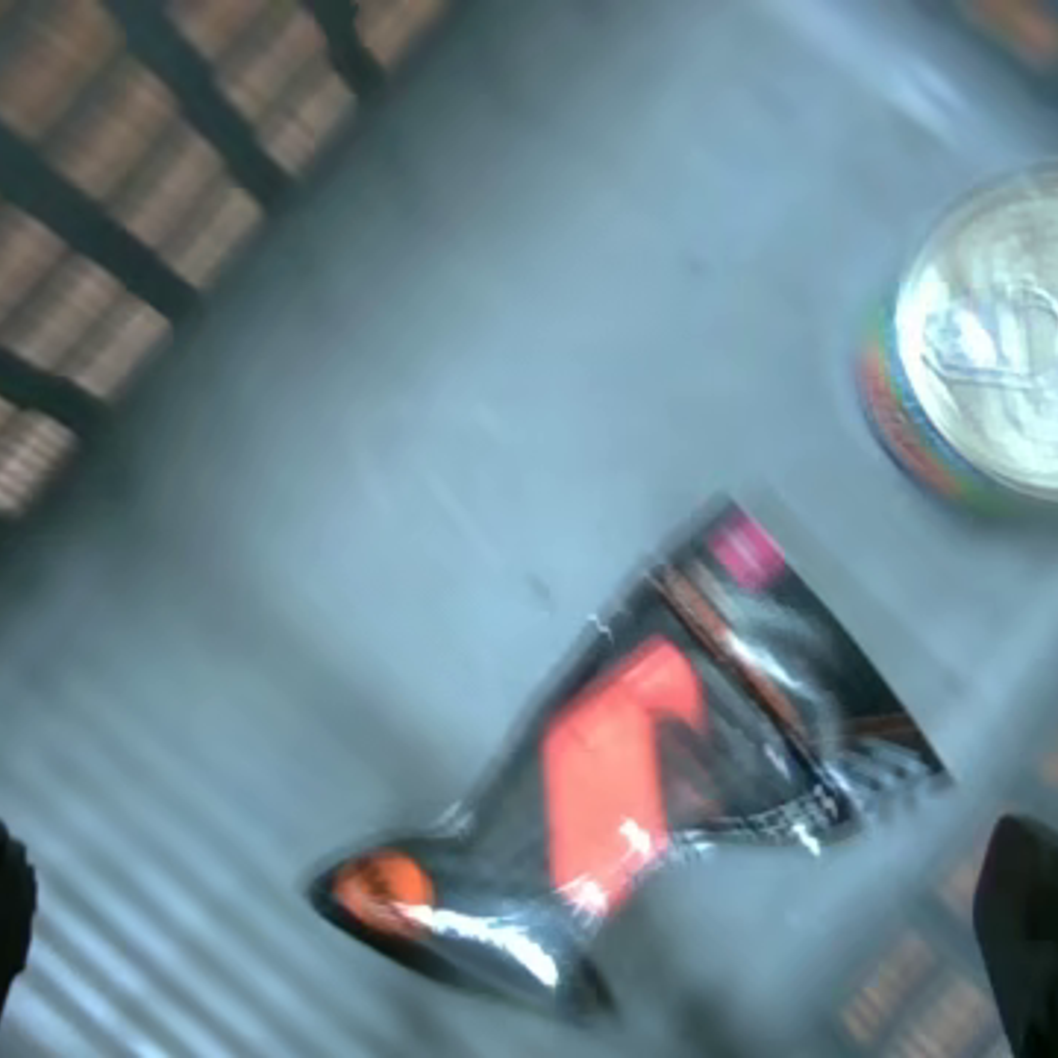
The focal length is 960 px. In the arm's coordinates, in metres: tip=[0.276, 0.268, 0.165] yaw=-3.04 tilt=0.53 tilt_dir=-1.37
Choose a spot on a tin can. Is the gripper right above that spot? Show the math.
Tin can: pixel (1053, 357)
Where the gripper would land: (529, 706)
Gap right in the image ≈ 0.135 m
Gap up in the image ≈ 0.092 m
Image right, in the arm's axes = (cos(yaw), sin(yaw)) = (cos(-3.04), sin(-3.04)) = (-0.995, -0.101)
Image up, in the arm's axes = (-sin(yaw), cos(yaw)) = (0.101, -0.995)
Move = gap right · image right + gap up · image up = 0.135 · (-0.995, -0.101) + 0.092 · (0.101, -0.995) = (-0.125, -0.105) m
Target = tip + move = (0.276, 0.268) + (-0.125, -0.105) = (0.151, 0.163) m
Distance to move = √((-0.125)² + (-0.105)²) = 0.163 m
Lined up (within 0.02 m)? 0.163 ≥ 0.02, so no
